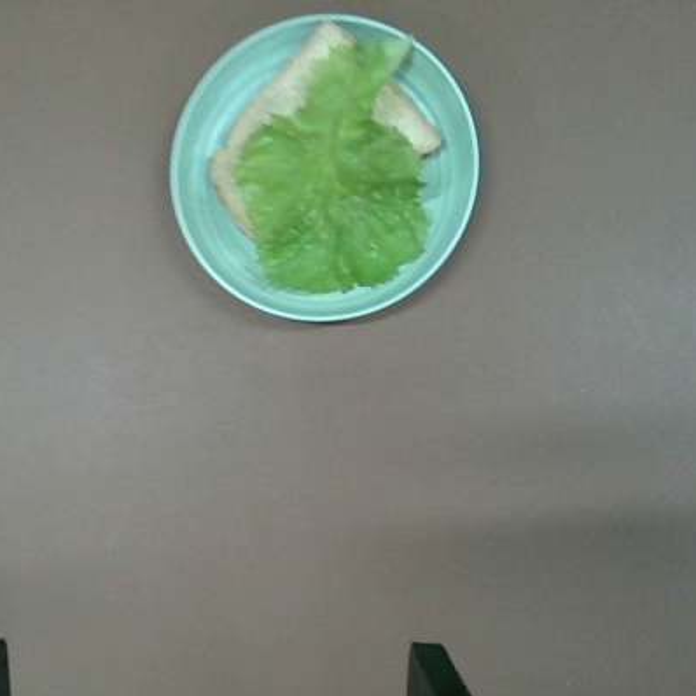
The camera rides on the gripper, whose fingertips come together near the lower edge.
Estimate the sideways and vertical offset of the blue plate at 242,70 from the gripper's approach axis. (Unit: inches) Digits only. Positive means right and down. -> (0.2, -10.8)
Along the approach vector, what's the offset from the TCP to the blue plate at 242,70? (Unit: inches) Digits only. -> 12.2
